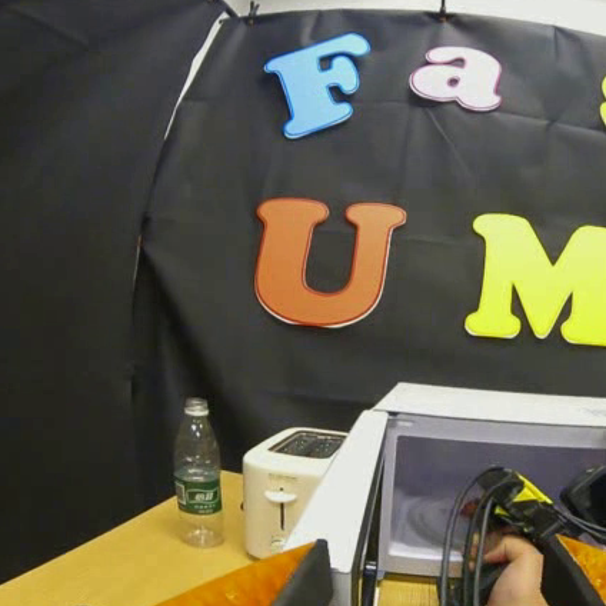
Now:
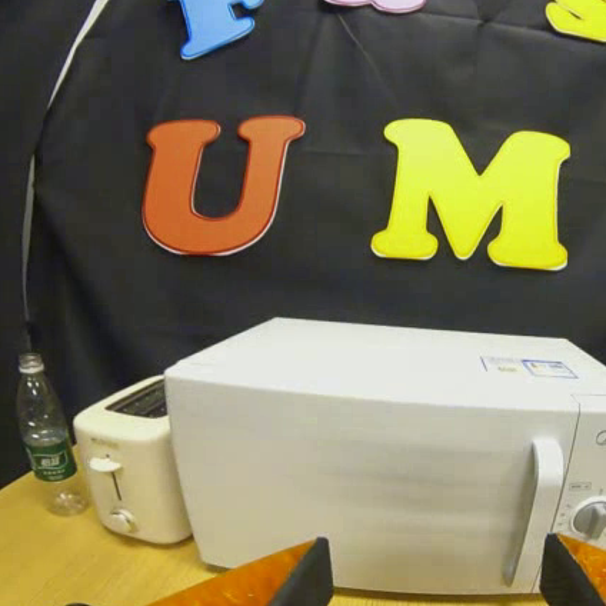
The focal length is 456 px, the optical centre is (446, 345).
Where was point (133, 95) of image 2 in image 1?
[239, 165]
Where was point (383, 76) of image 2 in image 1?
[469, 171]
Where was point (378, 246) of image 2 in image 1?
[470, 326]
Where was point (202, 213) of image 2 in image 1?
[314, 288]
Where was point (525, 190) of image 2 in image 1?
[589, 278]
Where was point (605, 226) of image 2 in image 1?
out of view
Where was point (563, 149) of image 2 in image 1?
out of view
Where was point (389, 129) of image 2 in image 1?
[477, 222]
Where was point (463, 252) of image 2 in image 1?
[541, 331]
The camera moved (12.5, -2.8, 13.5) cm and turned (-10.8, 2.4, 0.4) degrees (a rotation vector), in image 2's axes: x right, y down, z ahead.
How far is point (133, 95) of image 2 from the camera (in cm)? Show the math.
Same point in image 1: (239, 165)
Lens distortion: too large to triangulate
Depth ~ 59.9 cm
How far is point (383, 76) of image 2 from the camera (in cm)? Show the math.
Same point in image 1: (469, 171)
Lens distortion: too large to triangulate
Depth ~ 68.0 cm
